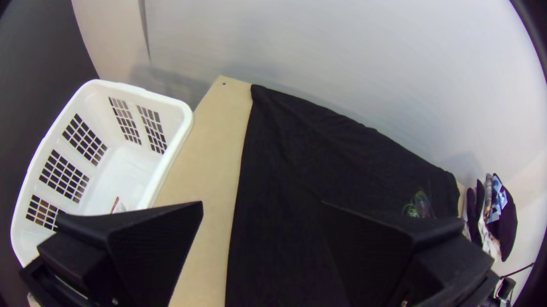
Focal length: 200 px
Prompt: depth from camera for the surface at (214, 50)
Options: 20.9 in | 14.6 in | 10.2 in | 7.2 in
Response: 20.9 in

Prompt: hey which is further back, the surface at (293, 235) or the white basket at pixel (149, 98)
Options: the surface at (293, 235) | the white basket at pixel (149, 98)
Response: the white basket at pixel (149, 98)

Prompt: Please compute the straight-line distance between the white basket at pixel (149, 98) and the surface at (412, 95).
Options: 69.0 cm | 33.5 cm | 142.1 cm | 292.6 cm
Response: 69.0 cm

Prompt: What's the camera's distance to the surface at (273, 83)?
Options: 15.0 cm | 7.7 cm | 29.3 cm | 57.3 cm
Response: 57.3 cm

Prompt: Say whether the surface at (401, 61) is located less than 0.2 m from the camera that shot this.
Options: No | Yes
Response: No

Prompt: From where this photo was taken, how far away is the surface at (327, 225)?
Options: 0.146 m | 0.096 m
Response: 0.096 m

